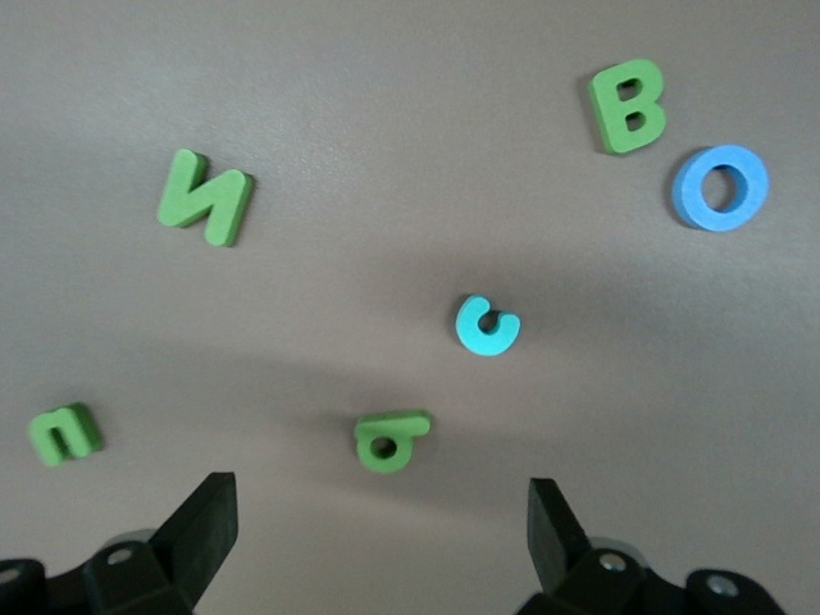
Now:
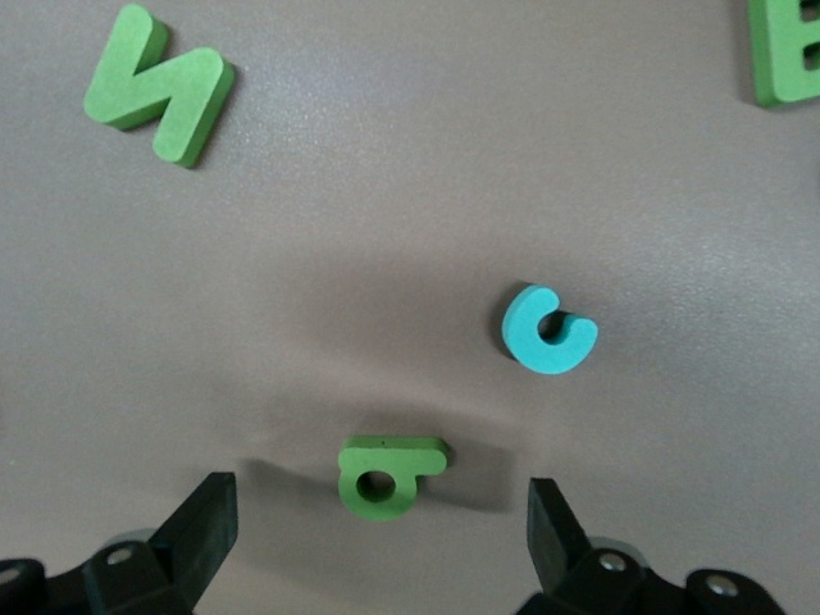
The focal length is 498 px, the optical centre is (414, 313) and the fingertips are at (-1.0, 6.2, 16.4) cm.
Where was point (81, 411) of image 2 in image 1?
[174, 421]
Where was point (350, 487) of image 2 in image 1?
[365, 451]
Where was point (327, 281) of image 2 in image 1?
[331, 310]
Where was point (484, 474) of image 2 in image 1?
[459, 430]
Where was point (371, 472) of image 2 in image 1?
[378, 438]
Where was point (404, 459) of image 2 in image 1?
[400, 426]
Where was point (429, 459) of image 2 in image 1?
[418, 424]
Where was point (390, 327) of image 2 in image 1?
[378, 336]
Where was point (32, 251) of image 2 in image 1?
[131, 316]
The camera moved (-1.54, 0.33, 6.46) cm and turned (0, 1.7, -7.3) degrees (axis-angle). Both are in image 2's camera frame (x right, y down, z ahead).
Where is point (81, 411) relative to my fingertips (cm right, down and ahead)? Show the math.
Same point in image 1: (174, 421)
Lens distortion: small
Corrected for the turn = (174, 421) rotated by (0, -1.7, 7.3) degrees = (144, 390)
Disparity in x = 144 - 81 = 63 px
Pixels from centre = 144 - 414 = -270 px
Depth = (focal length * move right - pixels from centre * move ahead) / disparity = (498 * (-1.54) - (-270) * 6.46) / 63 = (-766.92 - (-1744.2)) / 63 = 977.28 / 63 = 15.5 cm
Right of the camera = (x - centre x) * depth / focal length = (81 - 414) * 15.5 / 498 = -10.4 cm
Down from the camera = (y - centre y) * depth / focal length = (411 - 313) * 15.5 / 498 = 3.1 cm
Offset = (right, down, depth) - fingertips = (-10.4, 3.1, 15.5) - (-1.0, 6.2, 16.4) = (-9.4, -3.1, -0.9) cm
Between the fingers? no
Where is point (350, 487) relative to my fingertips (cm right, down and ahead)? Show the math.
Same point in image 1: (365, 451)
Lens distortion: small
Corrected for the turn = (365, 451) rotated by (0, -1.7, 7.3) degrees = (333, 443)
Disparity in y = 443 - 487 = -44 px
Pixels from centre = 443 - 313 = 130 px
Depth = (focal length * move down - pixels from centre * move ahead) / disparity = (498 * 0.33 - 130 * 6.46) / (-44) = (164.34 - 839.8) / (-44) = -675.46 / (-44) = 15.4 cm
Right of the camera = (x - centre x) * depth / focal length = (350 - 414) * 15.4 / 498 = -2.0 cm
Down from the camera = (y - centre y) * depth / focal length = (487 - 313) * 15.4 / 498 = 5.4 cm
Offset = (right, down, depth) - fingertips = (-2.0, 5.4, 15.4) - (-1.0, 6.2, 16.4) = (-1.0, -0.8, -1.0) cm
Between the fingers? yes
